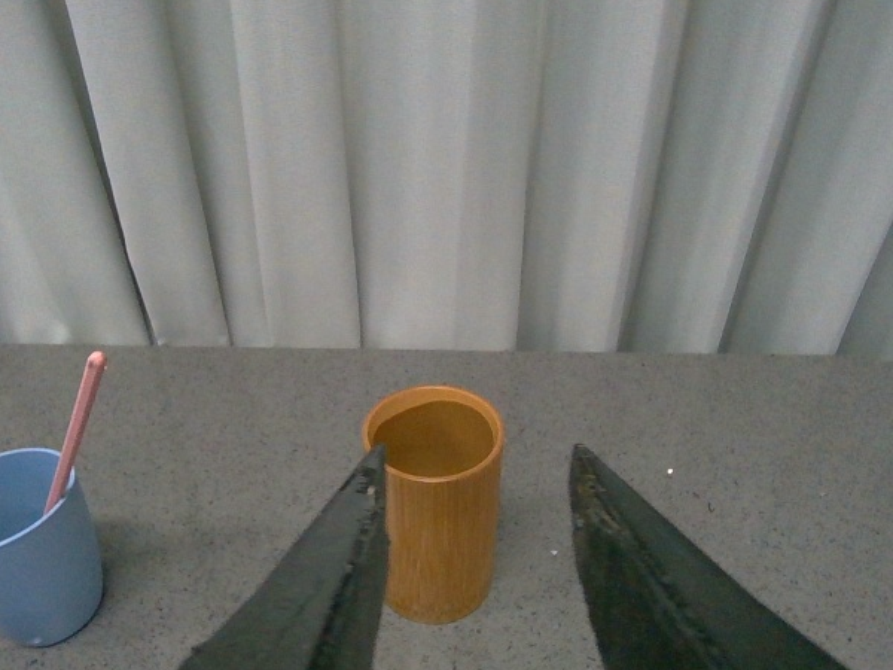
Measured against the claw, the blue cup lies left.
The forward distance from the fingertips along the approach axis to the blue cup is 0.13 m.
